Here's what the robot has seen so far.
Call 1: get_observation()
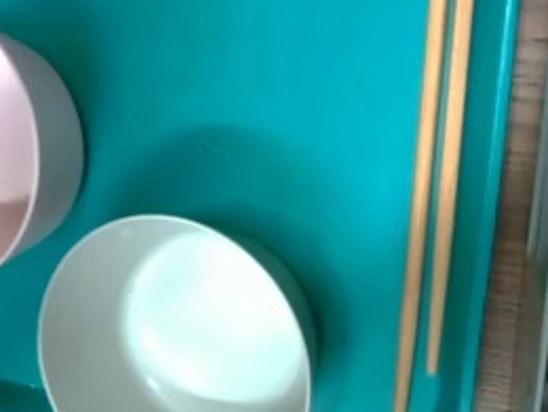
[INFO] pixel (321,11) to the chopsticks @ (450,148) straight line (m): 0.075
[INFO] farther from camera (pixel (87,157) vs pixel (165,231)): pixel (87,157)
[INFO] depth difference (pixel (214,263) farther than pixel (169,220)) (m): 0.044
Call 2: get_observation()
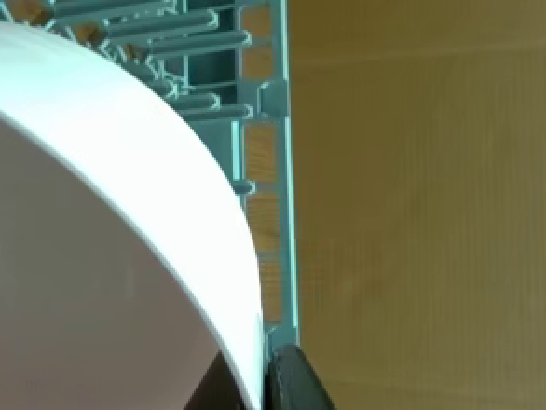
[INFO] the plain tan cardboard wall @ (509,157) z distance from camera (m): 0.644
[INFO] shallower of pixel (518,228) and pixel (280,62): pixel (280,62)
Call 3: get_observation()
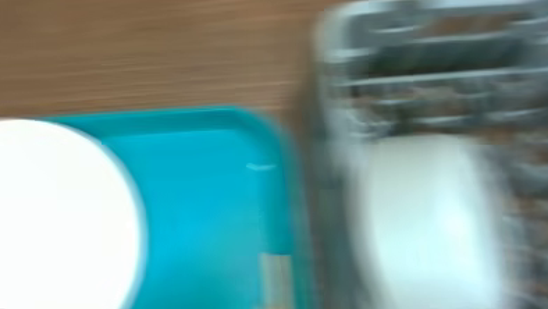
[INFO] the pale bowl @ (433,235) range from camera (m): 0.207
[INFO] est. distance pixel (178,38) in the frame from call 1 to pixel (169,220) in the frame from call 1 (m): 0.090
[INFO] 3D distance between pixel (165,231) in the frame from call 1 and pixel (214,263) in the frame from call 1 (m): 0.029
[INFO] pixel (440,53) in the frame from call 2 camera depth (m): 0.665
